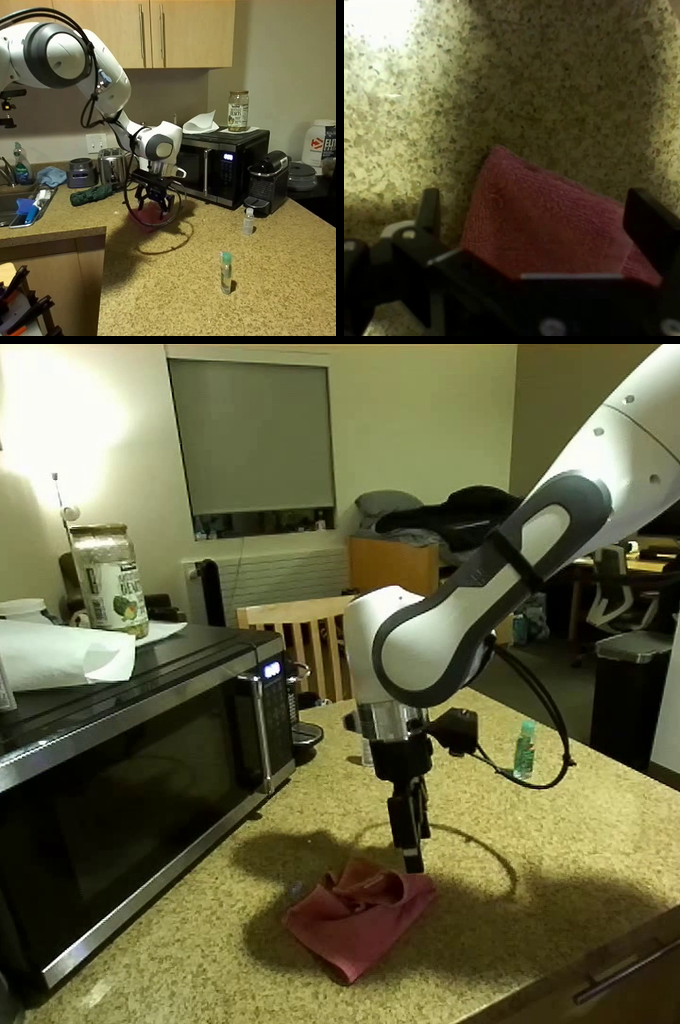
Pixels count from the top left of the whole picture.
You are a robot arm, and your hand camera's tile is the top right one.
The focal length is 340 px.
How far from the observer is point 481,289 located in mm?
83

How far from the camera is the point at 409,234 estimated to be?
0.363 ft

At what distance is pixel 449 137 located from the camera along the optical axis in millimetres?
209

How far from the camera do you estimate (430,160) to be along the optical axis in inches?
8.14

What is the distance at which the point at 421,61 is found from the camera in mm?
198

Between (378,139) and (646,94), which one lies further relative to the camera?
(646,94)

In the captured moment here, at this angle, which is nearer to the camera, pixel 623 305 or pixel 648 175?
pixel 623 305

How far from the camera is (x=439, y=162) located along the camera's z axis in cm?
20.9

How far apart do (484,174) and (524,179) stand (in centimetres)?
2.5

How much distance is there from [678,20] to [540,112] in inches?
4.63

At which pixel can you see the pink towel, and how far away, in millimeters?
(543, 224), 198 millimeters

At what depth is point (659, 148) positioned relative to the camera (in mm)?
262

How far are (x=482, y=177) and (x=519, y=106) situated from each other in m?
0.053

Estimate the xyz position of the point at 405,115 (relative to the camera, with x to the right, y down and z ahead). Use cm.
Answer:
(-6.3, -3.1, 19.9)

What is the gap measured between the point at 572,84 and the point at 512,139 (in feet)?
0.178

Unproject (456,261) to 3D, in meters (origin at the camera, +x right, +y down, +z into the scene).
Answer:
(-0.015, 0.026, 0.092)

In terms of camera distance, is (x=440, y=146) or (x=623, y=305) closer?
(x=623, y=305)

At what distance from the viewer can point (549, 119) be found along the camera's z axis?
0.230m
